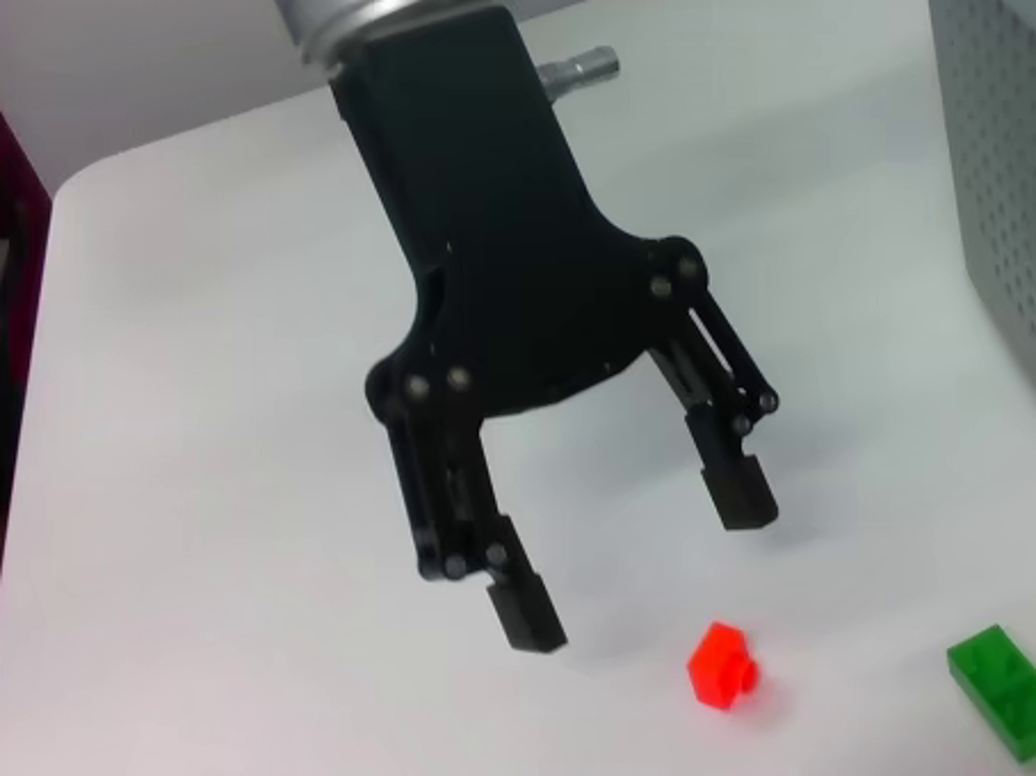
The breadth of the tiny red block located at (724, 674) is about 1.8 centimetres.
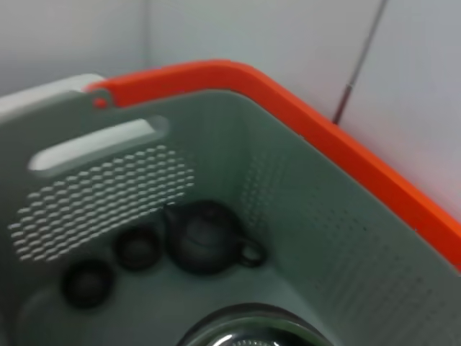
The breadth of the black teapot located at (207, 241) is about 7.7 centimetres.
